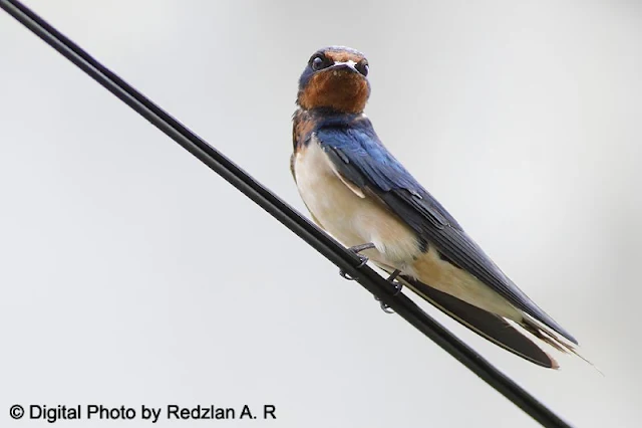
The image puts the perching bird @ [399, 212] at a depth of 45 cm.
Taking depth into account, the surface at [357, 161] and the perching bird @ [399, 212] are 2 cm apart.
From the look of it, the surface at [413, 262] is 45 cm from the camera.
Between the surface at [338, 179] and the surface at [501, 327], the distance is 7 cm.
The surface at [338, 179] lies at roughly 45 cm from the camera.
